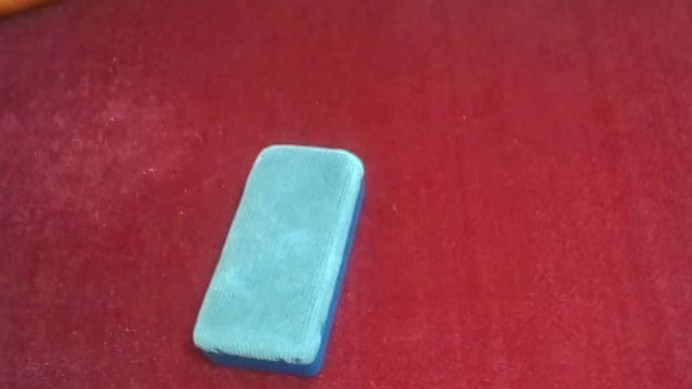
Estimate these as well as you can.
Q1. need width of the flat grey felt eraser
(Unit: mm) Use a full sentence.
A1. The estimated width of the flat grey felt eraser is 56 millimeters.

